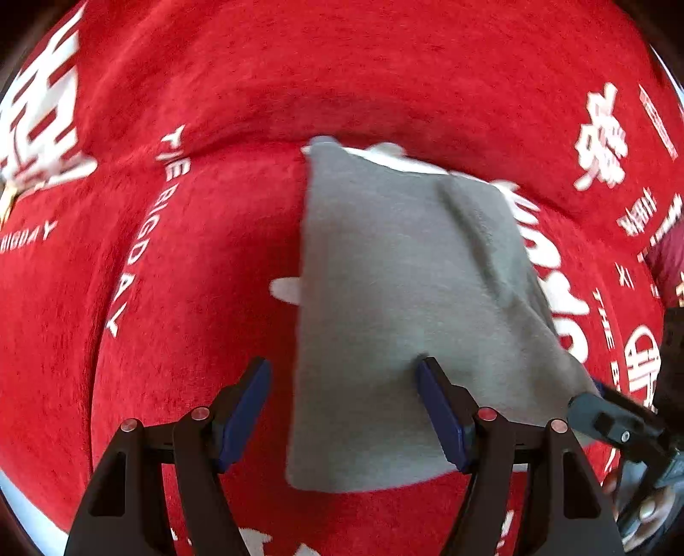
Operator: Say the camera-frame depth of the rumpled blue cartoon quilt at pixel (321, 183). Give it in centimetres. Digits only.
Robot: not in this picture
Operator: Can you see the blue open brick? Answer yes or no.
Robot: no
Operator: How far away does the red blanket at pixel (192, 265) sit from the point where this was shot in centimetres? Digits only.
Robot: 20
